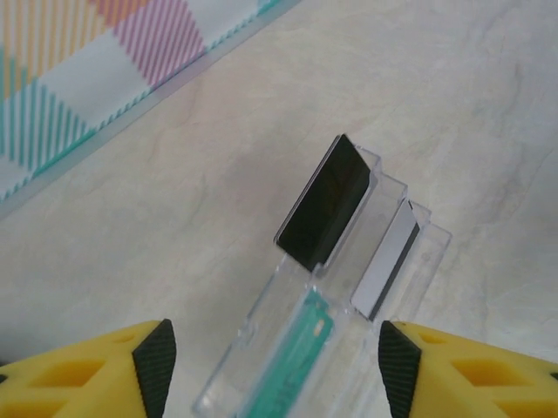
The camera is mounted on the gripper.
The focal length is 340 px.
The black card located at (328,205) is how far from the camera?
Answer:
~22.5 centimetres
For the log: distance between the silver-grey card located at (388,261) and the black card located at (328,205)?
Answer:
~6.3 centimetres
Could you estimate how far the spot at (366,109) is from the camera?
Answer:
~36.3 centimetres
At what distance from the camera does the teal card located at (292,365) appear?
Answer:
~21.2 centimetres
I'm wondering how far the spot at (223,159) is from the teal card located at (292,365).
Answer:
~22.5 centimetres
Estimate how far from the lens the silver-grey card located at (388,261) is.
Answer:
~24.2 centimetres
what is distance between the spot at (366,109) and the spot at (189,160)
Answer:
~19.7 centimetres
